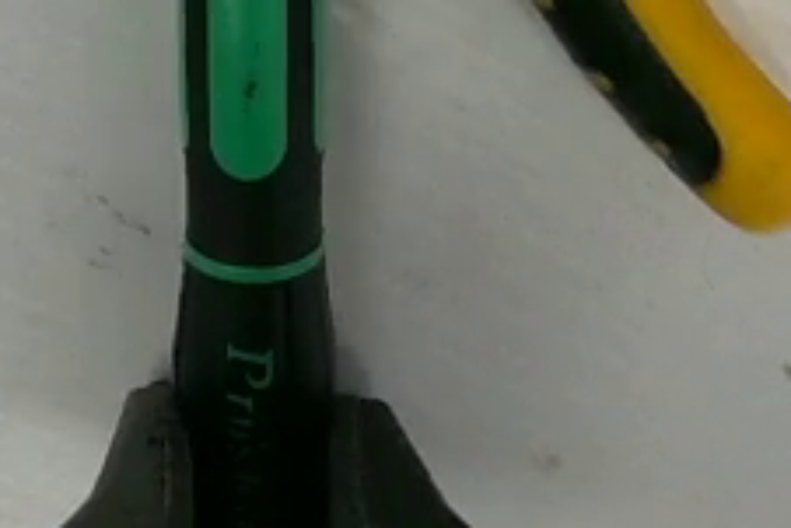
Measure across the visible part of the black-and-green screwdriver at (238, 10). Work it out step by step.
Real size ≈ 1.2 cm
Endpoints: (183, 10), (323, 10)
Size in pixels = 323 − 183 = 140 px
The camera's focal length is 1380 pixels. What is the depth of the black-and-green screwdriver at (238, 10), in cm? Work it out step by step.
Depth = focal length × real size / size in pixels = 1380 × 1.2 / 140 = 11.8 cm
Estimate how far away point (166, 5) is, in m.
0.125
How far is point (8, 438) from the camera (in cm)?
15.4
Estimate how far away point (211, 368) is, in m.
0.128
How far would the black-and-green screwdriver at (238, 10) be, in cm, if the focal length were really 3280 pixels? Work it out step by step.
Depth = focal length × real size / size in pixels = 3280 × 1.2 / 140 = 28.1 cm
